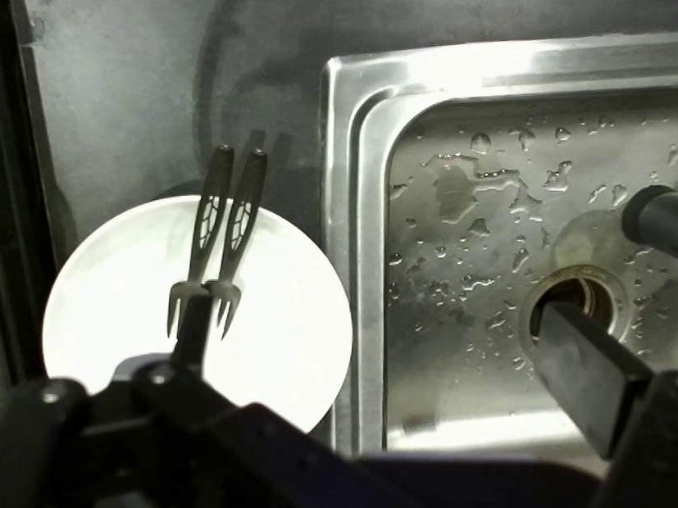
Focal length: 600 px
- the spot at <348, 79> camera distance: 14.9 in
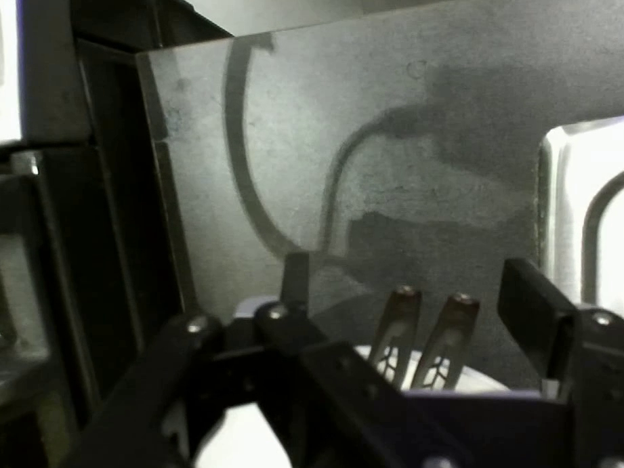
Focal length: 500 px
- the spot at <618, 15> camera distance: 8.2 in
